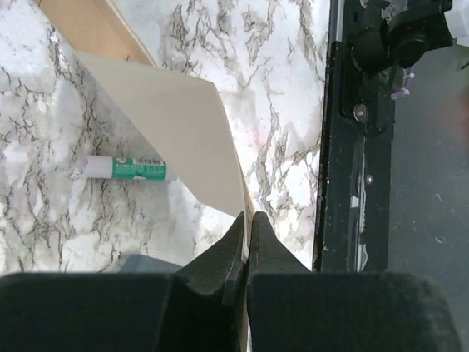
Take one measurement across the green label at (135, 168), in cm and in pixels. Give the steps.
Actual size ≈ 4.7 cm
Opposite edges: (112, 168), (165, 170)
Size in pixels = sqrt((165 - 112)^2 + (170 - 168)^2) = 53 px
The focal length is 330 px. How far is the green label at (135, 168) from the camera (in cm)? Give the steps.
Depth = focal length * actual size / size in pixels = 330 * 4.7 / 53 = 29.3 cm
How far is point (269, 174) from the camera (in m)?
0.40
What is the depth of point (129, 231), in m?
0.31
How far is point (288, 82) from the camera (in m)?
0.42
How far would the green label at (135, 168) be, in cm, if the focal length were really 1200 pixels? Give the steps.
Depth = focal length * actual size / size in pixels = 1200 * 4.7 / 53 = 106.4 cm
